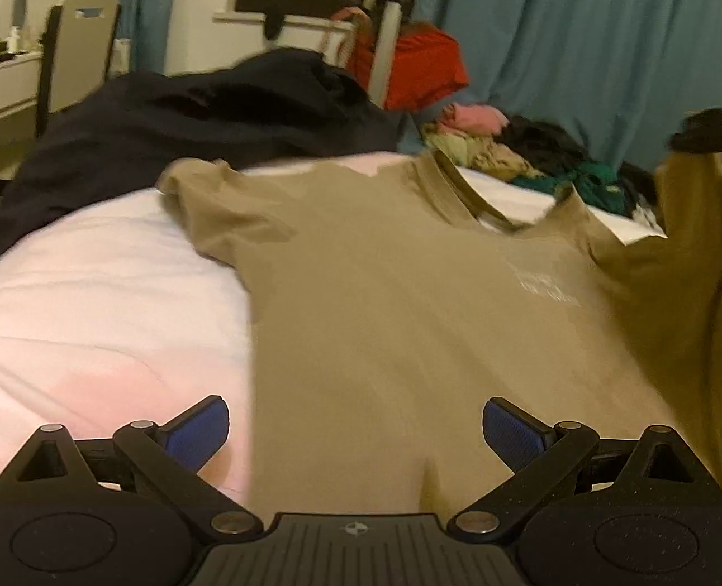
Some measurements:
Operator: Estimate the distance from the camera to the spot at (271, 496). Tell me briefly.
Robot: 15.7 cm from the camera.
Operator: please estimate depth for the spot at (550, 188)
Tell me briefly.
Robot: The depth is 113.9 cm.
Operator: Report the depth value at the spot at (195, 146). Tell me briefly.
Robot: Around 38.7 cm.
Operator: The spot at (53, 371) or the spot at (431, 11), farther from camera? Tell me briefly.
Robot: I'd go with the spot at (431, 11).
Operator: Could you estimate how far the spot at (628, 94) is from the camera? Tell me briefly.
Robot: I'd estimate 130.0 cm.
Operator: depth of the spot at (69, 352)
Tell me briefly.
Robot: That's 18.7 cm.
